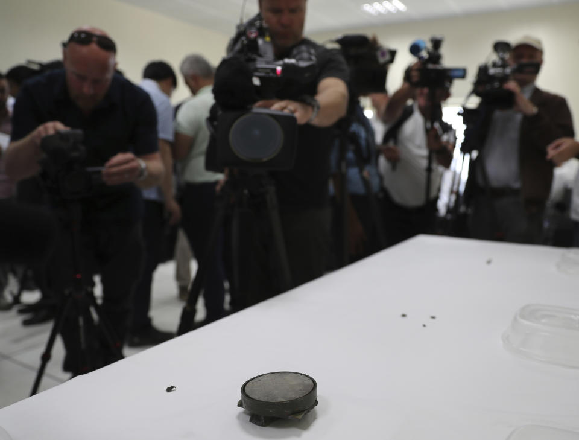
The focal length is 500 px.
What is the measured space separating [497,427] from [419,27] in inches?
265

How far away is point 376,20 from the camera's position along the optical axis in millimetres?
6449

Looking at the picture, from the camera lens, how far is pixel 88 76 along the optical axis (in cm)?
136

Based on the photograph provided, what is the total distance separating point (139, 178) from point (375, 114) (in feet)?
8.58

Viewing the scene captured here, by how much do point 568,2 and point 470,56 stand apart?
116 cm

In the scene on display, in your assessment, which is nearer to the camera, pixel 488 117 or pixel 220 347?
pixel 220 347

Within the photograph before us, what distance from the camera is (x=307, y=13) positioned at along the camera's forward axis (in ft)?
19.8

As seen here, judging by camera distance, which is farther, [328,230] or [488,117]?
[488,117]

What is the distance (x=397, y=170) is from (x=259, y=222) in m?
1.67

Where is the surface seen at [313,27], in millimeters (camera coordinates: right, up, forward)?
(328, 2582, 6648)

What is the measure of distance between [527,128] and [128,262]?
1655 millimetres

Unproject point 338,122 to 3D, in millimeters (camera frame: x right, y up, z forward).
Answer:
(179, 360, 1825)

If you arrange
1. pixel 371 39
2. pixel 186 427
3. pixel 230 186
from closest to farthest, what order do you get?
pixel 186 427 < pixel 230 186 < pixel 371 39

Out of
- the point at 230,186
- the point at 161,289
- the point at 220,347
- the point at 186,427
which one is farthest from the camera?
the point at 161,289

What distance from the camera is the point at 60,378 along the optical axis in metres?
1.86

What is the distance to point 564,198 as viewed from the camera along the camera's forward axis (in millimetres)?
3740

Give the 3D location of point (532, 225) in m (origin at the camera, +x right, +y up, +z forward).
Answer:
(1.03, -0.02, 2.10)

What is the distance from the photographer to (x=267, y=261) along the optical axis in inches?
53.4

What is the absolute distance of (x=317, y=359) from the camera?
620 mm

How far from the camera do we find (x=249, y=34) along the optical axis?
106 centimetres

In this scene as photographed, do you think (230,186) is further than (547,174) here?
No

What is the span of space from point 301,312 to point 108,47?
1007 millimetres

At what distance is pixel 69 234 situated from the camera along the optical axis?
135cm
